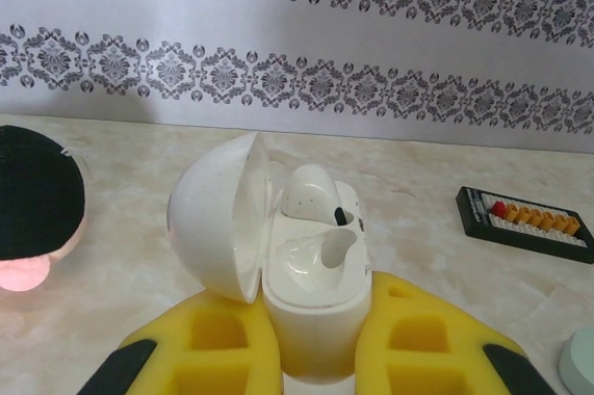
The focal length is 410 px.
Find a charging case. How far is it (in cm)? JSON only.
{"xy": [236, 233], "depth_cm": 6.8}
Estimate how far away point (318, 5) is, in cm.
46.0
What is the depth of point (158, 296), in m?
0.309
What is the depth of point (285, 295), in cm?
6.9
